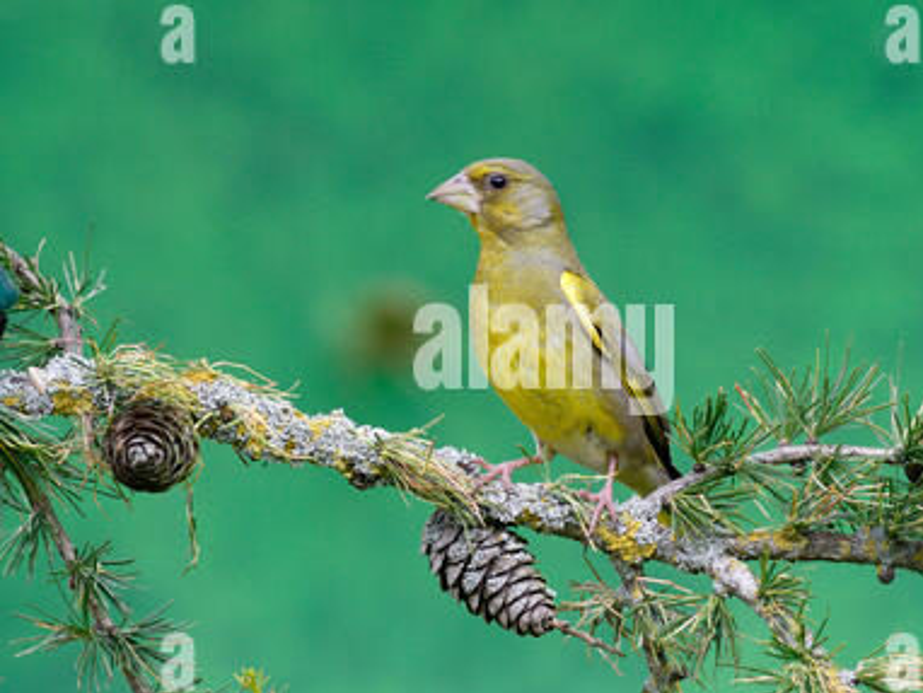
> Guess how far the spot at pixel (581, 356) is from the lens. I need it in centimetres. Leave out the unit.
65.9
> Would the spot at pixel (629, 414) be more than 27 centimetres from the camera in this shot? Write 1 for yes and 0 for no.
1
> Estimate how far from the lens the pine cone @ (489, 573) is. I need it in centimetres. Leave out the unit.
57.6
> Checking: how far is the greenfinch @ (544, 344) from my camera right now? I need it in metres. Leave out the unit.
0.661
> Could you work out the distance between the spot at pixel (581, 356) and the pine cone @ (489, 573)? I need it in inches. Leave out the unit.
4.2
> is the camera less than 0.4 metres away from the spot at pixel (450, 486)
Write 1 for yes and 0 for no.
0
